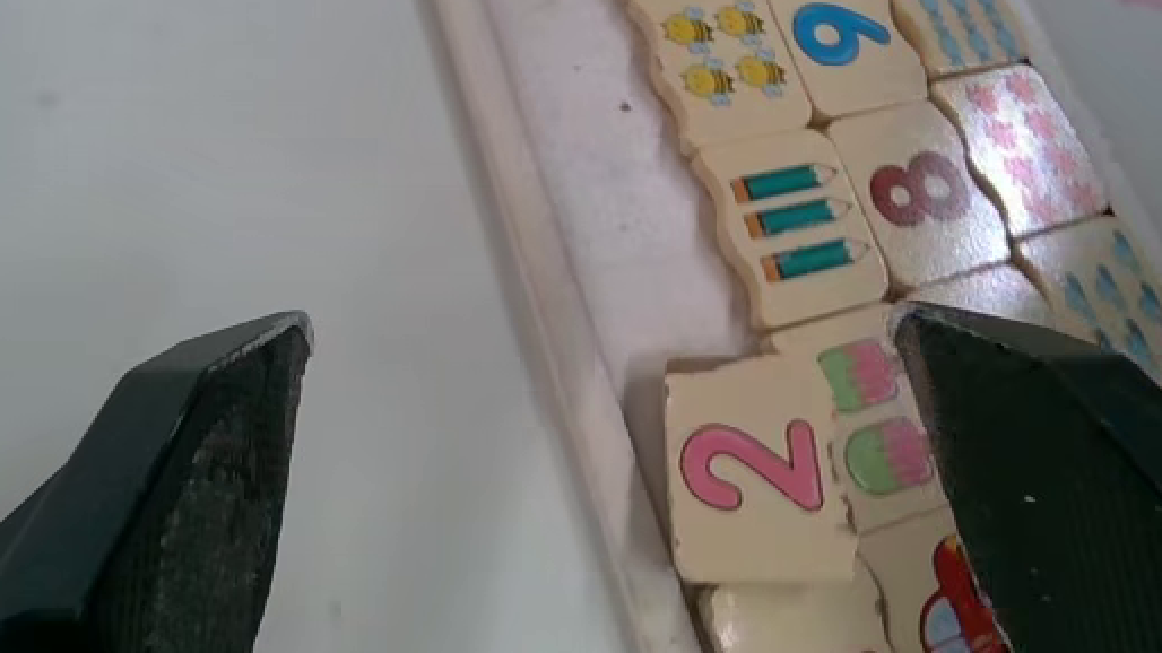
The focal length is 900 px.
Could you tell me how long the tile at (937, 224) is in the real world? In inches, please. Just the number. Answer: 1.4
